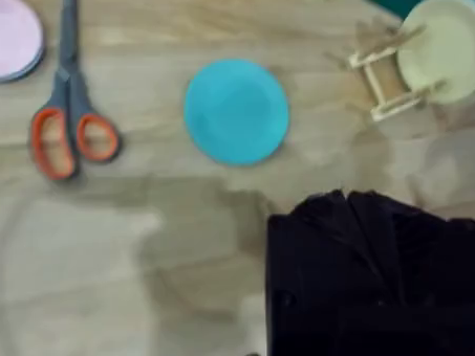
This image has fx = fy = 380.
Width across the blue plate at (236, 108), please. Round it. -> Looks like 4 inches.
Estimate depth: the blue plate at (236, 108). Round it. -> Roughly 16 inches from the viewpoint.
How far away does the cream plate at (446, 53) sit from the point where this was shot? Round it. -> Around 16 inches.
